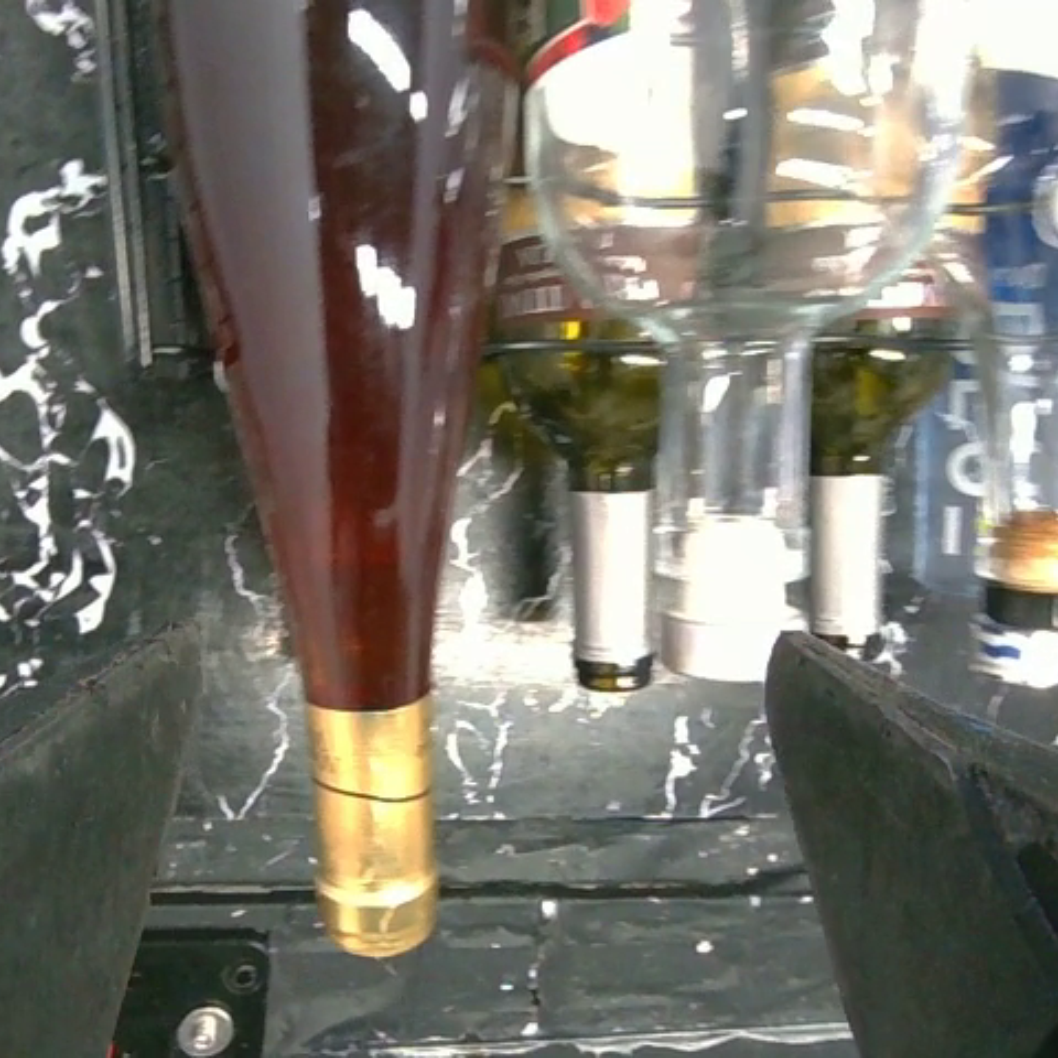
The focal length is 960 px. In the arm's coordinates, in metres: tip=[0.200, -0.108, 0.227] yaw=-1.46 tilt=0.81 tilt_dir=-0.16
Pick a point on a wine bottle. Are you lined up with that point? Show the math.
Wine bottle: at (344, 98)
Going straight down, the gripper lands at: (408, 592)
Offset right in the picture ≈ -0.015 m
Offset up in the picture ≈ 0.096 m
Picture right, in the arm's axes = (cos(yaw), sin(yaw)) = (cos(-1.46), sin(-1.46)) = (0.111, -0.994)
Picture up, in the arm's axes = (-sin(yaw), cos(yaw)) = (0.994, 0.111)
Move = offset right * picture right + offset up * picture up = -0.015 * (0.111, -0.994) + 0.096 * (0.994, 0.111) = (0.094, 0.026) m
Goal = tip + move = (0.200, -0.108) + (0.094, 0.026) = (0.294, -0.082) m
Length of the move = sqrt(0.094^2 + 0.026^2) = 0.098 m
Lined up (within 0.02 m)? 0.098 >= 0.02, so no
